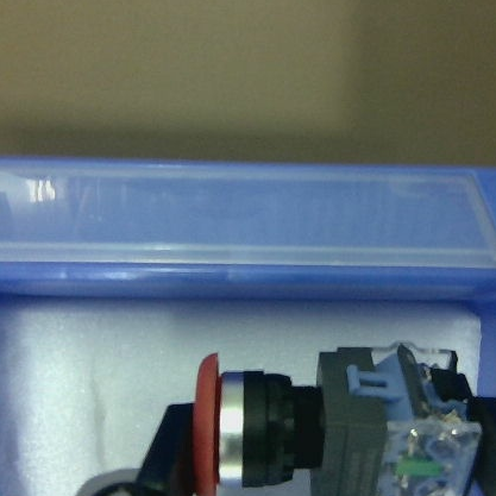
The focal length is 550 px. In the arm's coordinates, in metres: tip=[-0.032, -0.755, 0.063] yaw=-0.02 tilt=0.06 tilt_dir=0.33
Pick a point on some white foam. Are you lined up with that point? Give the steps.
White foam: at (85, 375)
Where the gripper would land: (330, 423)
Gap right in the image ≈ -0.083 m
Gap up in the image ≈ 0.002 m
Image right, in the arm's axes = (cos(yaw), sin(yaw)) = (cos(-0.02), sin(-0.02)) = (1.000, -0.020)
Image up, in the arm's axes = (-sin(yaw), cos(yaw)) = (0.020, 1.000)
Move = gap right * image right + gap up * image up = -0.083 * (1.000, -0.020) + 0.002 * (0.020, 1.000) = (-0.083, 0.004) m
Target = tip + move = (-0.032, -0.755) + (-0.083, 0.004) = (-0.115, -0.751) m
Distance to move = sqrt((-0.083)^2 + 0.004^2) = 0.083 m
Lined up (within 0.02 m)? 0.083 >= 0.02, so no
